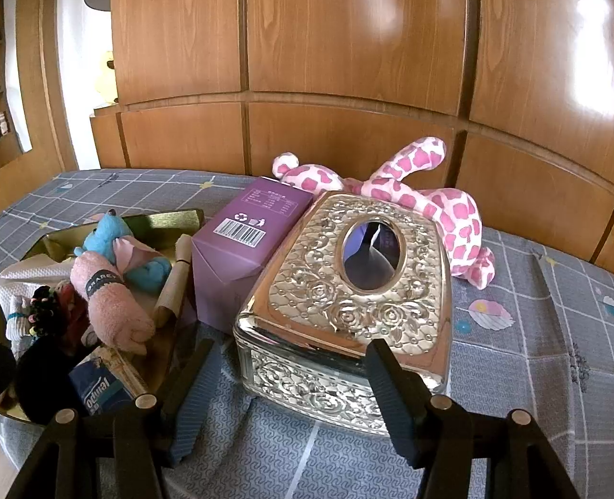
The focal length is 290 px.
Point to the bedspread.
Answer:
(561, 361)

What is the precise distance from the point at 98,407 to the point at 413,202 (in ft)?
1.02

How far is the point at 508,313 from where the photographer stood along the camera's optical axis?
0.29 metres

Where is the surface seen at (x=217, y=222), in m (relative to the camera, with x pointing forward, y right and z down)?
(0.216, -0.068, -0.021)

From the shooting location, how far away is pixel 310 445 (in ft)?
0.57

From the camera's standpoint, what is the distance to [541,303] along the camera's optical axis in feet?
0.99

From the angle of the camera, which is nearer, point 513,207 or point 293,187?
point 293,187

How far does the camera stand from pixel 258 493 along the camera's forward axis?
142 mm

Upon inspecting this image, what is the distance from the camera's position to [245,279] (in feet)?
0.66

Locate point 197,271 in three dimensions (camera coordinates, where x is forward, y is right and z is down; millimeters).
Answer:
(215, -84, 17)

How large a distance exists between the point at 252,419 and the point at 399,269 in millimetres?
150

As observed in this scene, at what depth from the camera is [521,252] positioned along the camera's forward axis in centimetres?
38.8

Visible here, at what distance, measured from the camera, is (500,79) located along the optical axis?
0.33m

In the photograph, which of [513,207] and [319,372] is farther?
[513,207]

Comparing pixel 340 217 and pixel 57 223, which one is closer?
pixel 340 217

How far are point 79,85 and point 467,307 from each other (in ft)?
6.70

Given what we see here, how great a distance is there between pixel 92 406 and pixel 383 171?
1.126 ft

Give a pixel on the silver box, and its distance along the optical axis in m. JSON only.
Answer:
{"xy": [346, 304], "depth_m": 0.152}

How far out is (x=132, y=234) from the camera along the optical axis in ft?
1.05
